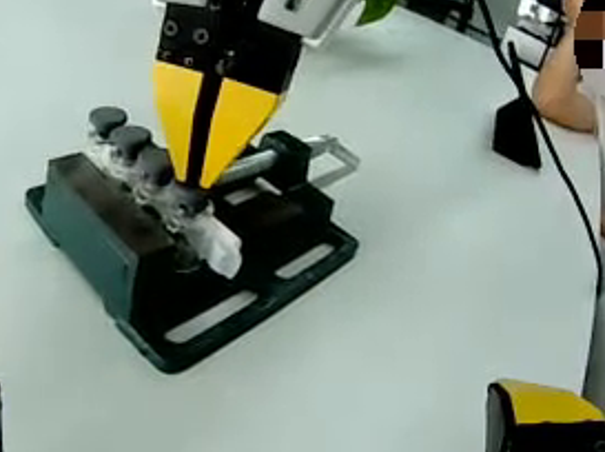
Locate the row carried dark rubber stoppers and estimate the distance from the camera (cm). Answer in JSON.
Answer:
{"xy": [103, 122], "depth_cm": 20.2}

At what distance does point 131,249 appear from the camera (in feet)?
0.56

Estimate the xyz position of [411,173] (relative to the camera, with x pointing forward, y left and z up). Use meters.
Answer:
(0.415, -0.099, 0.046)

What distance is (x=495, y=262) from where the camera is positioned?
1.103ft

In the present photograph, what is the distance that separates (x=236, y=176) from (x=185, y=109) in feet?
0.30

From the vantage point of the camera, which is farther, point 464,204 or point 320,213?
point 464,204

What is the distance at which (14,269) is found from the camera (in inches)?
7.53

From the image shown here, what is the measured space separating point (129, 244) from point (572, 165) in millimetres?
698

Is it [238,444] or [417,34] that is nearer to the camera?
[238,444]

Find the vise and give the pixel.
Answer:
(227, 275)

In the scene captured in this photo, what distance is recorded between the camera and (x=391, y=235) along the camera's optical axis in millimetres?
319

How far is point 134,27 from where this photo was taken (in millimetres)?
549

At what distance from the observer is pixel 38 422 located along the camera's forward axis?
141 millimetres

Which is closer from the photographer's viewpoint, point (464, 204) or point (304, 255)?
point (304, 255)

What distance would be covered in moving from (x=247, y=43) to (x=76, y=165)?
0.11 meters

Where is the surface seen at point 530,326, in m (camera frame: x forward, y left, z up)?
(0.285, -0.155, -0.069)

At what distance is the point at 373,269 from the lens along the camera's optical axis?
283 millimetres

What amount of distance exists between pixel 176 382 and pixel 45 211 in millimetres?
110

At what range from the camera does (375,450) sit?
0.594 ft
